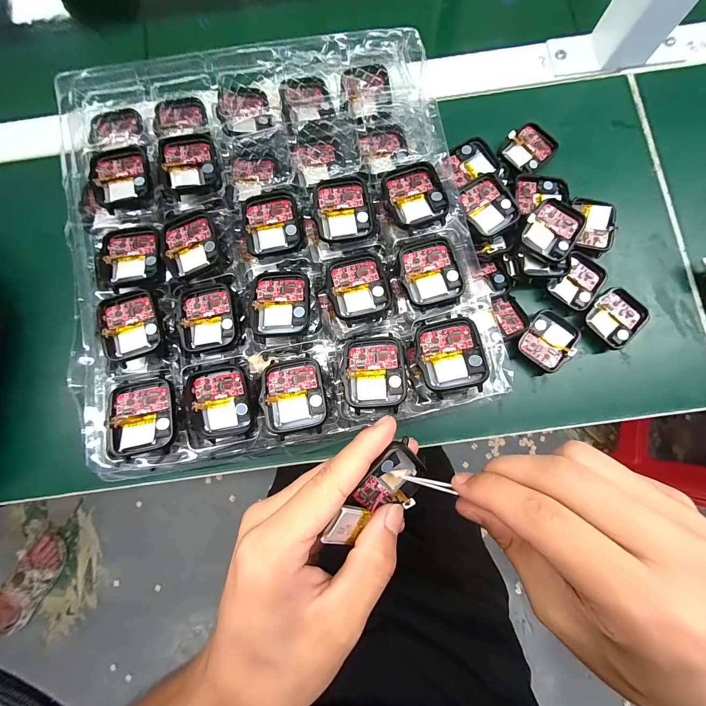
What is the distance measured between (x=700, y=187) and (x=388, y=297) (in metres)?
0.299

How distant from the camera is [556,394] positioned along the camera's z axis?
241 mm

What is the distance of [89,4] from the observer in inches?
27.26

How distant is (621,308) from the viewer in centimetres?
23.8

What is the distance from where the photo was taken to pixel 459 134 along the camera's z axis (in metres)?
0.259

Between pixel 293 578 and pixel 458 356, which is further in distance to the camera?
pixel 458 356

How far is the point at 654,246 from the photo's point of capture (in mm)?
252

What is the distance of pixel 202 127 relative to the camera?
0.235 metres

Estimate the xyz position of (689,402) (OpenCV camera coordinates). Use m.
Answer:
(0.258, 0.038, 0.235)

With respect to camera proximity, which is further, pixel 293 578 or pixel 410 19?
pixel 410 19

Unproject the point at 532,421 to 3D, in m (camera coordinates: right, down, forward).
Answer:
(0.140, 0.054, 0.239)

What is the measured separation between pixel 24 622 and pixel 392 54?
142.0 centimetres

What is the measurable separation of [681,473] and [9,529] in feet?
6.081

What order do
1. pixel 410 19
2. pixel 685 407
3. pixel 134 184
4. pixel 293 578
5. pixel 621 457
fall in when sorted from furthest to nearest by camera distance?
pixel 621 457, pixel 410 19, pixel 685 407, pixel 134 184, pixel 293 578

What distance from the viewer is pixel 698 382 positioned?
0.781 feet

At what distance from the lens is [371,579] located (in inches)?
5.60

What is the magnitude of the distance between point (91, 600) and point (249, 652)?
1147 millimetres

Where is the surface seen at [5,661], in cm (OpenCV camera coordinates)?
(-87.2, 77.3, 76.9)

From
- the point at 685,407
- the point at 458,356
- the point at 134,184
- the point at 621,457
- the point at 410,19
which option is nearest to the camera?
the point at 458,356

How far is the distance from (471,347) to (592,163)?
218 mm

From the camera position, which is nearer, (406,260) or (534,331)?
(406,260)

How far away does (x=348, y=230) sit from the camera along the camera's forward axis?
0.209 m

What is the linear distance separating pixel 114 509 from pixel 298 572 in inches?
42.01
